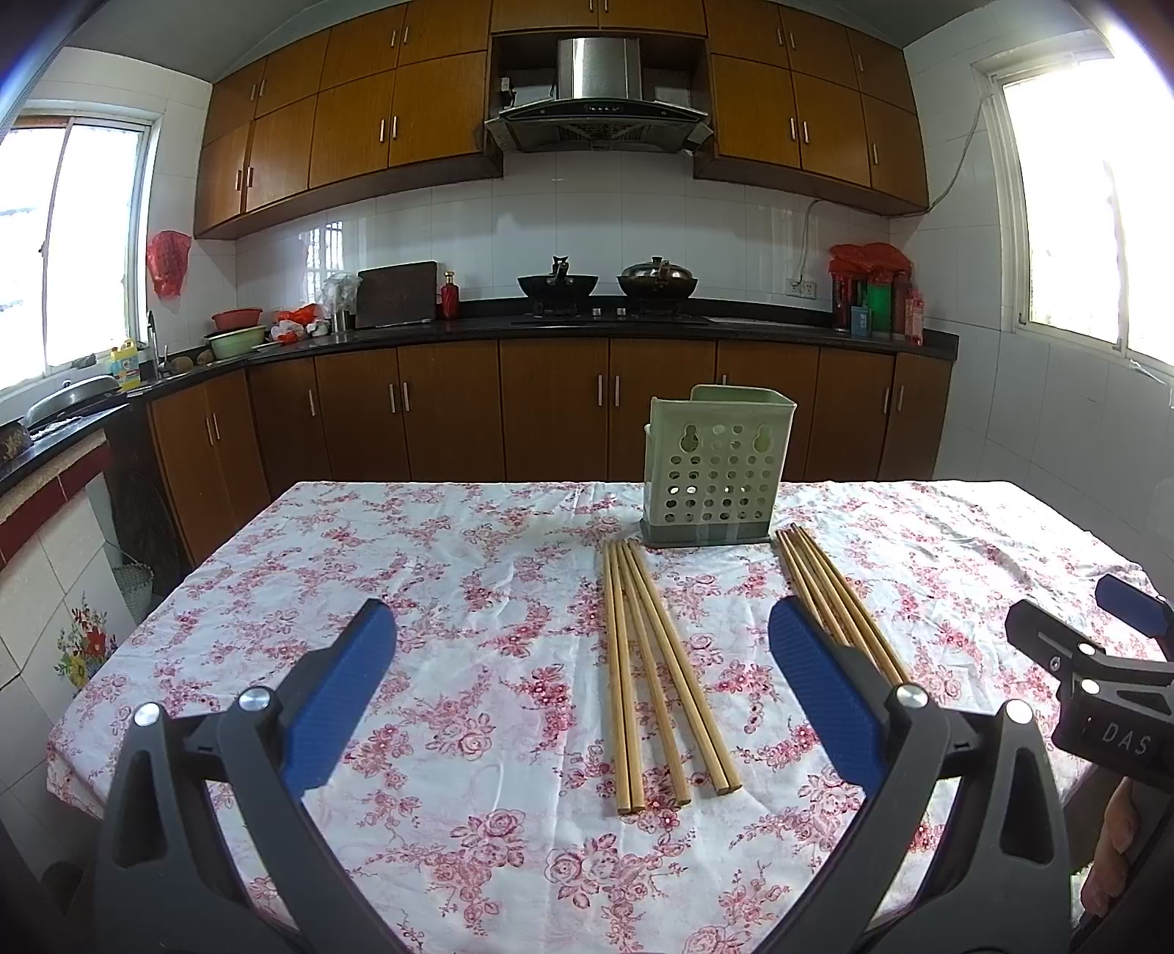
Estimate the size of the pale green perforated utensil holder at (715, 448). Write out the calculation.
Actual span ≈ 15.6 cm
Edge pixels: (714, 545), (722, 385)
Span in the image = √((722 − 714)² + (545 − 385)²) = 160 px
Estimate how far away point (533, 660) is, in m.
0.285
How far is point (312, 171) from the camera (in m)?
1.349
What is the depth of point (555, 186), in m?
1.749
